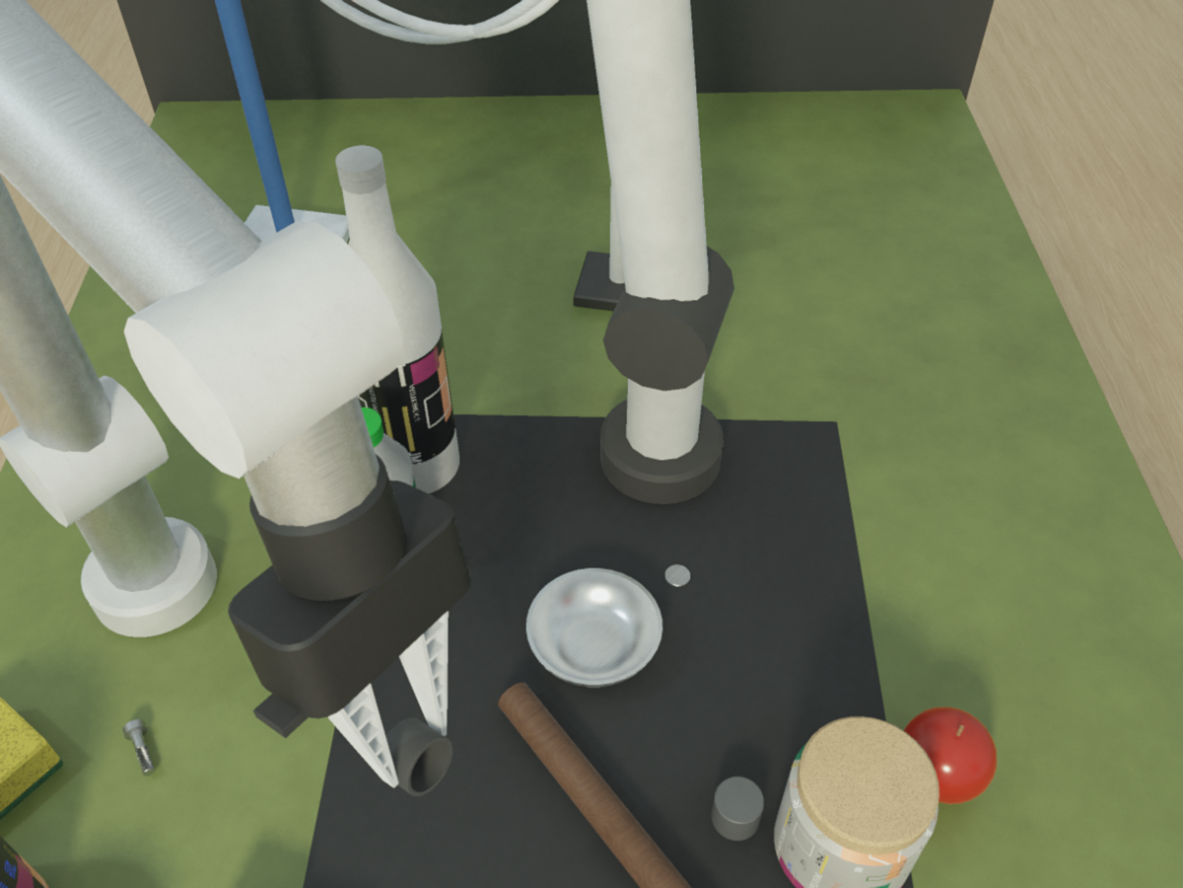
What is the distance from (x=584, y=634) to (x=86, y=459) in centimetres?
36.3

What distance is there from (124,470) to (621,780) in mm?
390

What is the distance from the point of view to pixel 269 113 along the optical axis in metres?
1.305

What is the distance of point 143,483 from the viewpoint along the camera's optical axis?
2.509 feet

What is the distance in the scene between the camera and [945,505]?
2.984ft

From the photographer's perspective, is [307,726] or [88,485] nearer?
[88,485]

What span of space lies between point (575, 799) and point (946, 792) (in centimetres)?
23.9

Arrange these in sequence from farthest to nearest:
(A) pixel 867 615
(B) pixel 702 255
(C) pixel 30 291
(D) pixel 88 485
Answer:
1. (A) pixel 867 615
2. (B) pixel 702 255
3. (D) pixel 88 485
4. (C) pixel 30 291

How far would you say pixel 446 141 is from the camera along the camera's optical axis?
4.153 ft

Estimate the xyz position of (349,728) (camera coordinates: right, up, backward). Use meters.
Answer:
(-0.116, -0.136, -0.529)

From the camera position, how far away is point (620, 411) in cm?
93.1

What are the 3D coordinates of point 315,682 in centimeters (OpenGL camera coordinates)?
(-11.9, -10.3, -47.6)

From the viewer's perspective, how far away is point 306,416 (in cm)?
41.4

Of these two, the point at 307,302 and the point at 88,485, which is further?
the point at 88,485

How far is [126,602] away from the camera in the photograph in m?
0.806

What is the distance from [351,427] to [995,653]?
56.7 centimetres

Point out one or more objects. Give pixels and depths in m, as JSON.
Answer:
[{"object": "bolt", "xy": [139, 744], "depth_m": 0.757}, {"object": "bottle", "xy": [415, 306], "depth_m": 0.781}]

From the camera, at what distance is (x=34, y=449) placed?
0.692m
